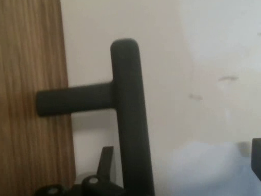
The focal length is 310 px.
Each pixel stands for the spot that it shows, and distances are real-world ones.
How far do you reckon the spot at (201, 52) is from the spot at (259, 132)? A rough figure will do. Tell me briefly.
Looks like 7 centimeters.

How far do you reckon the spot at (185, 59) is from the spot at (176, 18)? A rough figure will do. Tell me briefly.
Looks like 3 centimeters.

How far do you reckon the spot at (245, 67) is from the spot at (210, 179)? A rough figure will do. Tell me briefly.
Looks like 8 centimeters.

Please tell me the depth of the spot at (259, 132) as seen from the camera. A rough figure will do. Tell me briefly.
Approximately 21 centimeters.

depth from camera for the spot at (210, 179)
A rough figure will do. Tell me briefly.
Maybe 21 centimeters.

